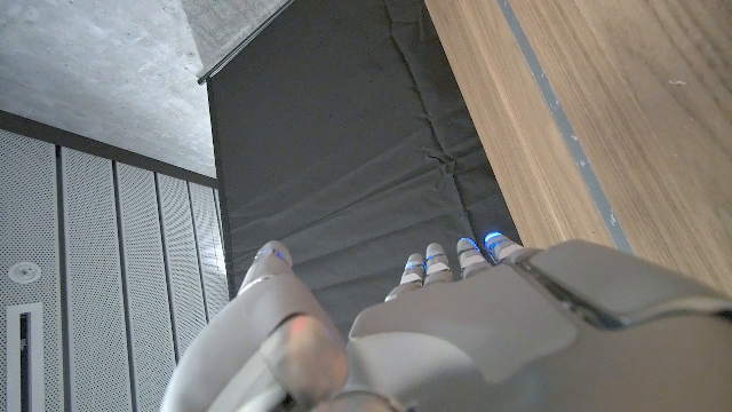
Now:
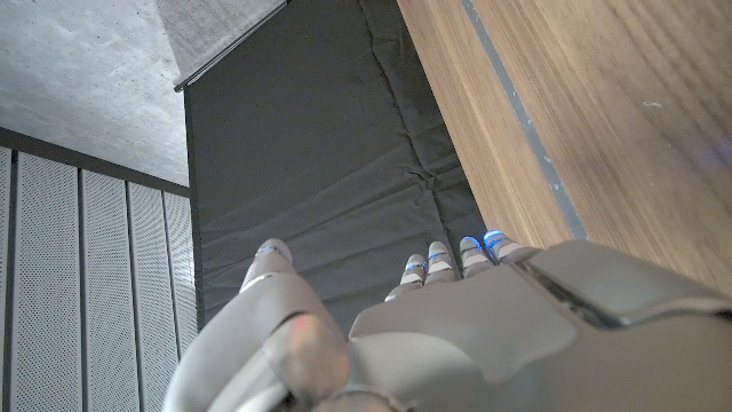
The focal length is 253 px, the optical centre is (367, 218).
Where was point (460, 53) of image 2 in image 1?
[486, 36]
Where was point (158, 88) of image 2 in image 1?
[182, 81]
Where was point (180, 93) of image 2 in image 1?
[203, 85]
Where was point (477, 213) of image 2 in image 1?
[499, 194]
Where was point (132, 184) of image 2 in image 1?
[160, 175]
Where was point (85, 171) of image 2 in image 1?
[118, 163]
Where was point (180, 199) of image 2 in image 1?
[204, 188]
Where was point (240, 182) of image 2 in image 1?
[264, 170]
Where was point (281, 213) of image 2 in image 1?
[305, 199]
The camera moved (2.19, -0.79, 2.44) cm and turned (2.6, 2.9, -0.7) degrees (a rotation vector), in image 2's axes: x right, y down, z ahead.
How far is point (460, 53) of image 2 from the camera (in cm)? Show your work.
Match in image 1: (486, 36)
Lens distortion: small, but non-square pixels can throw off triangulation
Depth by eye ≈ 32.8 cm
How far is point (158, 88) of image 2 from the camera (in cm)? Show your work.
Match in image 1: (182, 81)
Lens distortion: small, but non-square pixels can throw off triangulation
Depth by eye ≈ 106.3 cm
